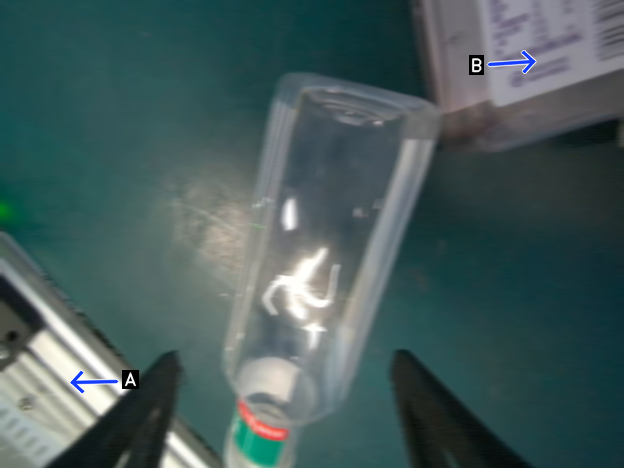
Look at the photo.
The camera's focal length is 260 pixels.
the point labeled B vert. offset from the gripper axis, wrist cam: 92 mm up.
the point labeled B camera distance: 96 mm.
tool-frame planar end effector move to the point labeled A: 158 mm to the left / 110 mm down.
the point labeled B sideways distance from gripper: 94 mm to the right.
